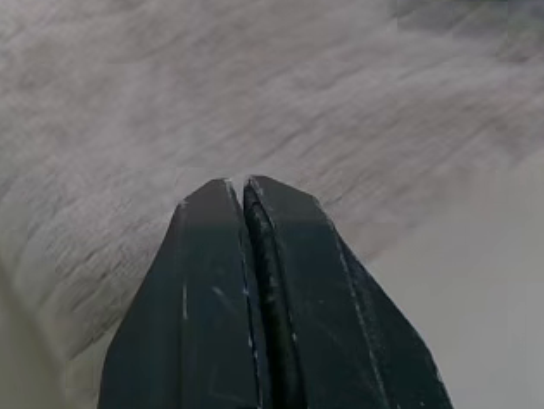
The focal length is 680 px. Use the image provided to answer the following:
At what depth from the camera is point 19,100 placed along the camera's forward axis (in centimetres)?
12.2

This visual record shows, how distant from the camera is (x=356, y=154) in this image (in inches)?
5.28

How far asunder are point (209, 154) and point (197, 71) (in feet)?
0.074

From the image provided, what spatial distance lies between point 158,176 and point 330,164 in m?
0.033

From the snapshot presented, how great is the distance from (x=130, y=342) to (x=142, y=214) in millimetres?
50

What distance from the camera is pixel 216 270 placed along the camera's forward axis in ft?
0.235

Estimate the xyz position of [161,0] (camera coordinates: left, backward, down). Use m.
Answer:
(0.024, -0.145, -0.045)

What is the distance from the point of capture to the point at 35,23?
13.1 centimetres

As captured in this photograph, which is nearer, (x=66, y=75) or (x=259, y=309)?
(x=259, y=309)

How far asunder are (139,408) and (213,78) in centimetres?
9.1

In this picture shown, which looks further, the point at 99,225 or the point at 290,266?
the point at 99,225

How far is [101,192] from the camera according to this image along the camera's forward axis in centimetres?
11.4

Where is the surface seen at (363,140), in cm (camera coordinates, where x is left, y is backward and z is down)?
(-1.8, -13.6, -1.3)

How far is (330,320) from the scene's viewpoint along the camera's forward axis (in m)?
0.068

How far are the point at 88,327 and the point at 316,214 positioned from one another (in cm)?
4.2

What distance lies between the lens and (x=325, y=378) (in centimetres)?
6.3

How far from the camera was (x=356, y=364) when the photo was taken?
6.5cm

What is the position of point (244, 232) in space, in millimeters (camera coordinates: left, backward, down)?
(3, -80, 3)

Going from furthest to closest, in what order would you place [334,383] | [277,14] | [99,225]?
[277,14] > [99,225] > [334,383]

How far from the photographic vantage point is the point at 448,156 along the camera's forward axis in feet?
0.460

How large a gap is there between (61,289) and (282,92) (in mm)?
62

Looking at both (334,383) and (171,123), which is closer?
(334,383)

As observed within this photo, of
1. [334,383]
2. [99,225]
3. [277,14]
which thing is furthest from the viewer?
[277,14]
